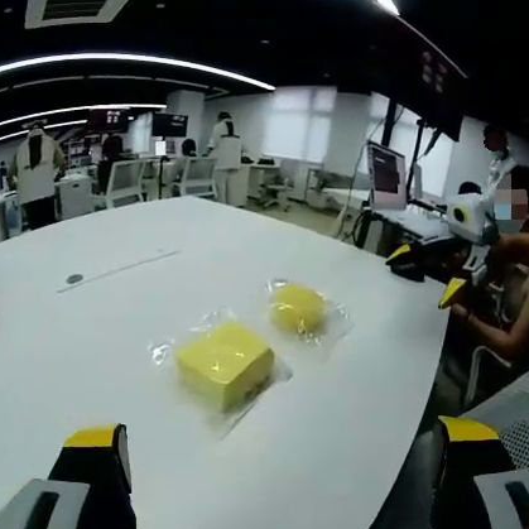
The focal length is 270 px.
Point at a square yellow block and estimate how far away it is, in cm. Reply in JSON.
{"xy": [224, 364], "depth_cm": 25.9}
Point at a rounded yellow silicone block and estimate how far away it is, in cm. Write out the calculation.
Location: (297, 307)
Edges: (272, 309), (323, 309)
Size in the image = 323 - 272 = 51 px
Physical size ≈ 7.5 cm
Depth = focal length × physical size / size in the image = 270 × 7.5 / 51 = 39.7 cm
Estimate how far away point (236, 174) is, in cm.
364.5
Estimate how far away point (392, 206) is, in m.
0.896
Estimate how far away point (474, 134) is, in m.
2.896
